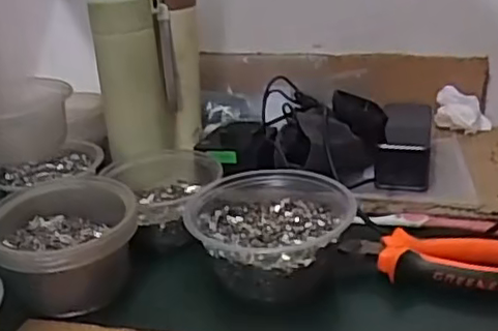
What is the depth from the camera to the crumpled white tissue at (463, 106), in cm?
78.2
